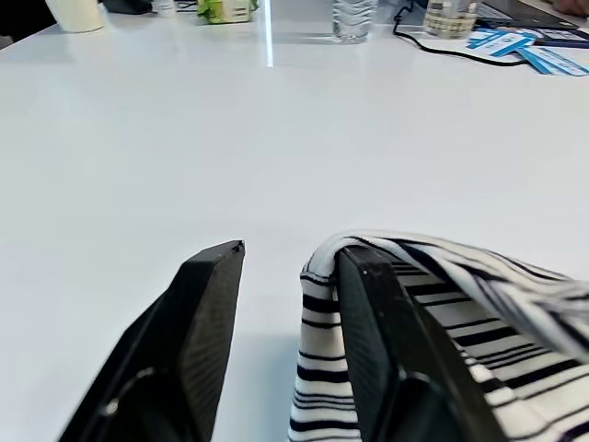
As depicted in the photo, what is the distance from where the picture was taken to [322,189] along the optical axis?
210 mm

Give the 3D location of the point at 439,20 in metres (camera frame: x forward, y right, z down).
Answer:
(0.433, 0.223, -0.335)

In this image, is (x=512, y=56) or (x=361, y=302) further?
(x=512, y=56)

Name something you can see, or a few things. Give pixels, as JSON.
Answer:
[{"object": "cup", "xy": [75, 14]}]

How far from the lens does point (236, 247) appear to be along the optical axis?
8.9 centimetres

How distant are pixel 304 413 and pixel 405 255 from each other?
0.07m

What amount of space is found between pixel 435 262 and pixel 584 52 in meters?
0.60

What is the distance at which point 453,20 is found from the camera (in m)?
0.42

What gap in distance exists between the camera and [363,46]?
0.43 metres

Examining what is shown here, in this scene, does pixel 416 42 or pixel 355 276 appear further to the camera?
pixel 416 42

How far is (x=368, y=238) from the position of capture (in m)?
0.10

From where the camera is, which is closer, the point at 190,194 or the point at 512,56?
the point at 190,194

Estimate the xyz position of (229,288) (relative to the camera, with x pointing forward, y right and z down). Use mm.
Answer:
(81, -19, 15)

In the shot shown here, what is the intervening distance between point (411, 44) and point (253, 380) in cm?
52.1

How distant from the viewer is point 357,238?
0.09 metres

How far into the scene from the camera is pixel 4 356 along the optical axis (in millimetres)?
131

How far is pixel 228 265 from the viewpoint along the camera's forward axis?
0.263 feet

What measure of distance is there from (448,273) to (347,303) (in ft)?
0.12
